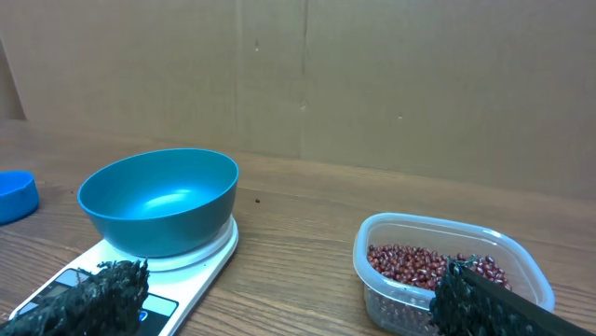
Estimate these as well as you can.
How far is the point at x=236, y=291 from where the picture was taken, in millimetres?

323

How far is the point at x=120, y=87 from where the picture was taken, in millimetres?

716

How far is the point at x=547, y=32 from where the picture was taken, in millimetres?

458

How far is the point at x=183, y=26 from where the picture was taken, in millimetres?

618

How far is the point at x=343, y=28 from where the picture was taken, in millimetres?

537

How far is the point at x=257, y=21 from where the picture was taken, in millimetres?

575

